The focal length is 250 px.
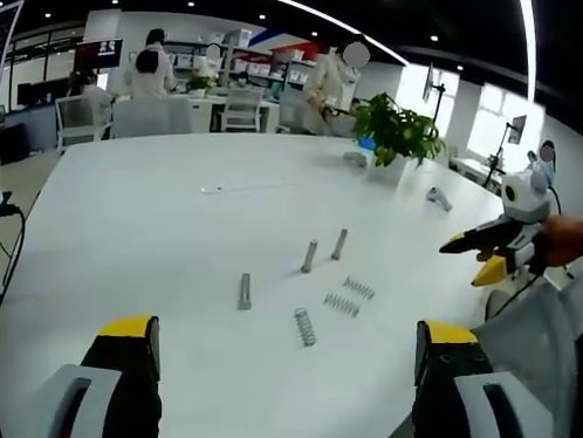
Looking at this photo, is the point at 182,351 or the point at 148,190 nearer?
the point at 182,351

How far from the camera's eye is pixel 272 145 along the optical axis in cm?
107.1

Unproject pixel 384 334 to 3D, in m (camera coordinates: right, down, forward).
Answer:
(0.130, 0.163, 0.303)

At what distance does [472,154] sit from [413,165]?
4317 millimetres

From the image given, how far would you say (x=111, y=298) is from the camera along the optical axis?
257 mm

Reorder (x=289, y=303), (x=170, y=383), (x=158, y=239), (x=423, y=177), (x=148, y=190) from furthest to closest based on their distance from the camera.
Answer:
(x=423, y=177) → (x=148, y=190) → (x=158, y=239) → (x=289, y=303) → (x=170, y=383)

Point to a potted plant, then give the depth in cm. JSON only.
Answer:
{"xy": [392, 128], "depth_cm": 80.2}

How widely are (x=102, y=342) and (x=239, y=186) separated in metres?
0.580

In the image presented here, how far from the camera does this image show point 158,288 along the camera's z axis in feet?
0.978

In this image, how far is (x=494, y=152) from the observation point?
373.7cm

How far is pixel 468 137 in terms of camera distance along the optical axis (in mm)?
4191

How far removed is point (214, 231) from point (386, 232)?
390 mm

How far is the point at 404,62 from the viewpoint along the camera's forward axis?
196.74 inches

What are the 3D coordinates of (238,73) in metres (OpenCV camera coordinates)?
(-1.211, -3.275, 4.806)

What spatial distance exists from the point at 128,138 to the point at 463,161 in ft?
12.814

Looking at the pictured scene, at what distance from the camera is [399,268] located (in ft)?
1.465

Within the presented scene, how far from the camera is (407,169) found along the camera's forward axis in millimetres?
1264

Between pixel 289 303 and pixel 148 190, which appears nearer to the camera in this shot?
pixel 289 303
